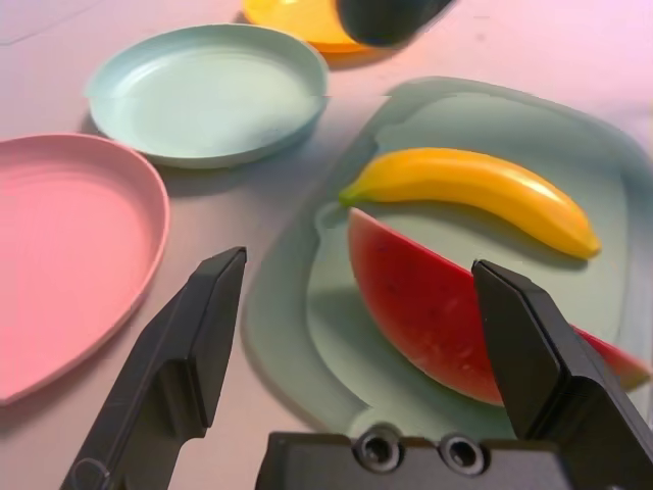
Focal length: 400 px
**Question:** what depth is point (547,53) at
Reply in plain English.
**Answer:** 39.9 centimeters from the camera.

**Question:** Find the distance between point (652,151) and point (418,302). Reply in plain English.
**Answer:** About 27.4 centimeters apart.

**Question:** Need depth of point (388,245) from the camera. Reply in plain English.
**Answer:** Around 17.0 centimeters.

**Question:** Could you estimate how far point (652,151) is from the camera? Reply in plain English.
**Answer:** Estimated at 30.9 centimeters.

**Question:** Please tell me the depth of point (256,213) as seen from the camera. Reply in plain English.
**Answer:** I'd say 27.6 centimeters.

